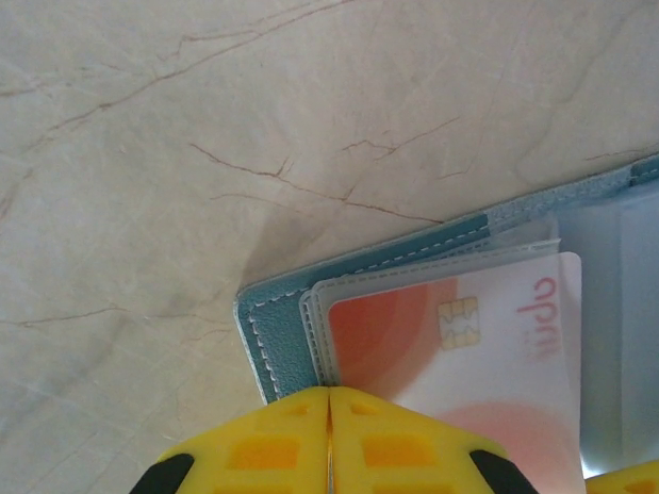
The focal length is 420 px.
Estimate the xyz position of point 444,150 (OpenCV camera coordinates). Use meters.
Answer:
(0.025, -0.021, 0.090)

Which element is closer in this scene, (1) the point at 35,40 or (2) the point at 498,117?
(1) the point at 35,40

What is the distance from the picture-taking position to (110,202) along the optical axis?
0.234 feet

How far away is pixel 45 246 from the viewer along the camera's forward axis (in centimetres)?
7.0

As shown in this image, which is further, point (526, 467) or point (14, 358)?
point (526, 467)

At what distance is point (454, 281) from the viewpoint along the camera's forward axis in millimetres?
88

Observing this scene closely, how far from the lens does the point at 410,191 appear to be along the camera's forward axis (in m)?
0.090

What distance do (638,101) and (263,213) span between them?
0.097 m

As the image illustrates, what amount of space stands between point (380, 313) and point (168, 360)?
0.143ft

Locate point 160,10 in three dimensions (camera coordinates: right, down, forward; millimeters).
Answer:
(-27, -38, 67)

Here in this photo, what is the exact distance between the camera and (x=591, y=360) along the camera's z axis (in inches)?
4.29

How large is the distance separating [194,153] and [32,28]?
29 mm

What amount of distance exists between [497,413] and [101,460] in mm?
88

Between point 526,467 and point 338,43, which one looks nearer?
point 338,43

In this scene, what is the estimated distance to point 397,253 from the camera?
0.090 metres

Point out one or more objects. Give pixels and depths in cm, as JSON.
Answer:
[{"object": "teal card holder", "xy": [270, 340], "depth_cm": 8.6}, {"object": "white credit card", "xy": [492, 345], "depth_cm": 9.3}]

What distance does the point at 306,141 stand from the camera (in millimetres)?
80

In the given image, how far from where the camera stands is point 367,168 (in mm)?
85
